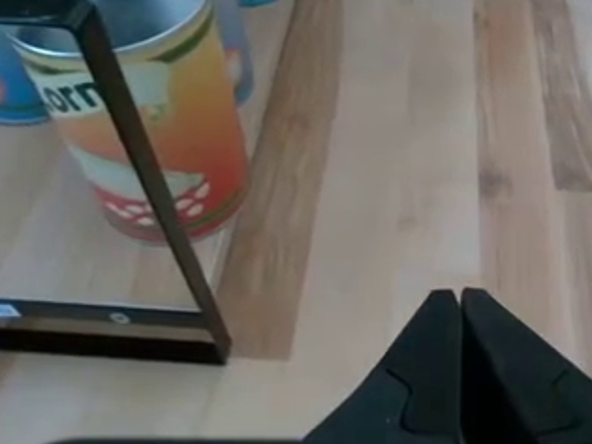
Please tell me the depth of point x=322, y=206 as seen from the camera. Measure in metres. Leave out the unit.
0.33
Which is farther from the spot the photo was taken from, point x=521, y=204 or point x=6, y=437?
point x=521, y=204
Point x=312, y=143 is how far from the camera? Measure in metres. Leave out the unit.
0.36
